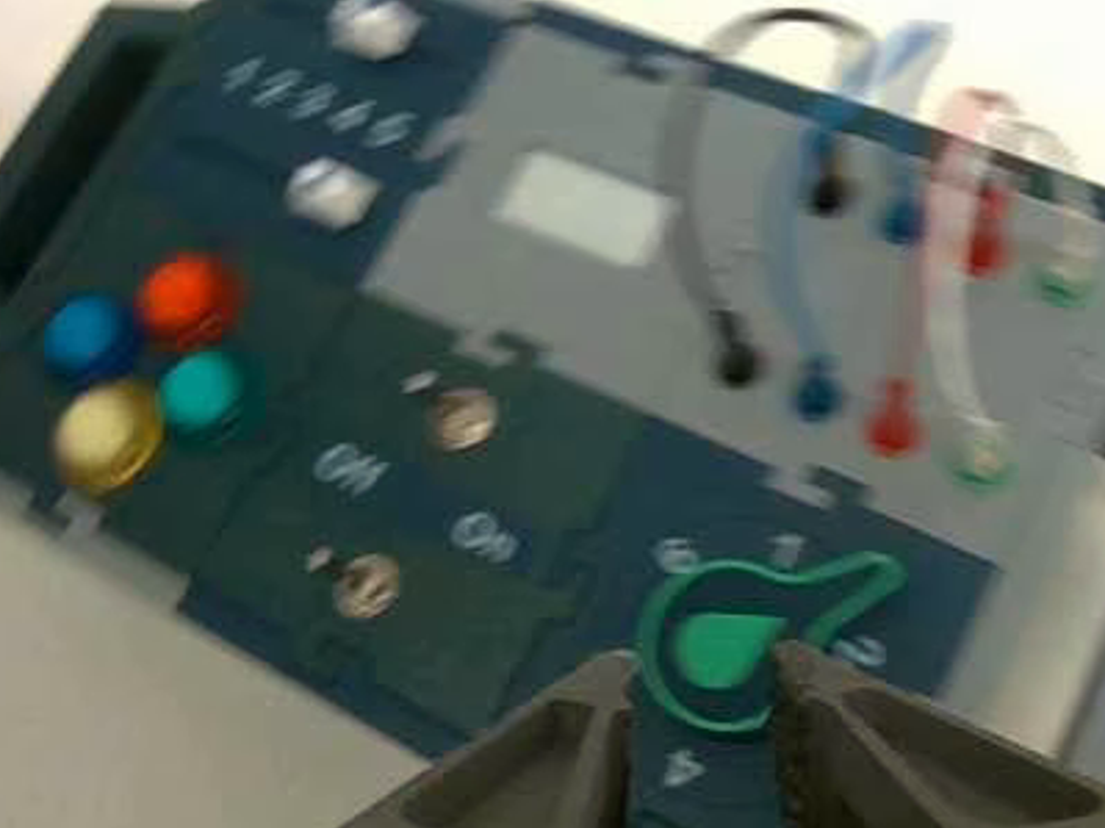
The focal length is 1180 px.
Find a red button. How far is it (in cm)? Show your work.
Position in the image: (189, 297)
Edges: (150, 339), (223, 266)
Apparent size = sqrt((223 - 150)**2 + (339 - 266)**2) = 103 px
True size ~ 3.1 cm
Distance from the camera = focal length * true size / apparent size = 1180 * 3.1 / 103 = 35.5 cm
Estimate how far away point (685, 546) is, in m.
0.309
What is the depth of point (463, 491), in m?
0.325
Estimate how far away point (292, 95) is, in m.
0.375
